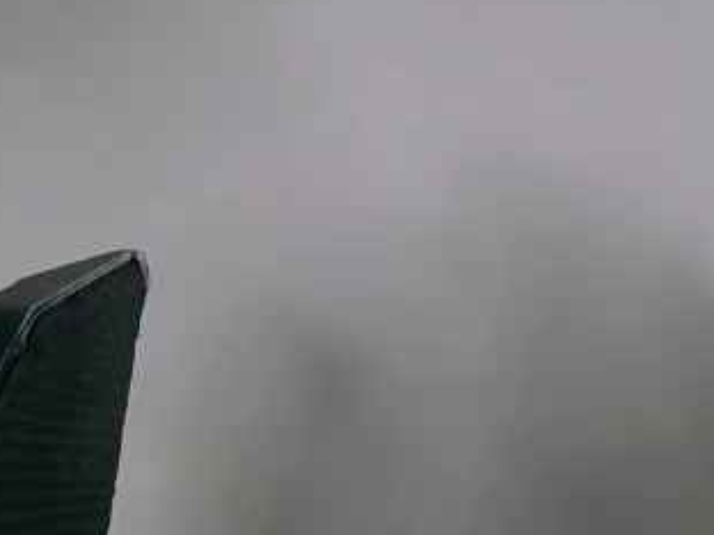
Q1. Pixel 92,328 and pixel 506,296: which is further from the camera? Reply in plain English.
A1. Between pixel 92,328 and pixel 506,296, the more distant from the lens is pixel 506,296.

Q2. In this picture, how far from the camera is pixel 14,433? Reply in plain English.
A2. From where the picture was taken, pixel 14,433 is about 68 millimeters away.

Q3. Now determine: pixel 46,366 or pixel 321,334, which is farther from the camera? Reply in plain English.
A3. Of pixel 46,366 and pixel 321,334, the one sitting further away is pixel 321,334.

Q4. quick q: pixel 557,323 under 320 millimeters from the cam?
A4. Yes.

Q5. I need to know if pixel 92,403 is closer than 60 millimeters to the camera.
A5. No.

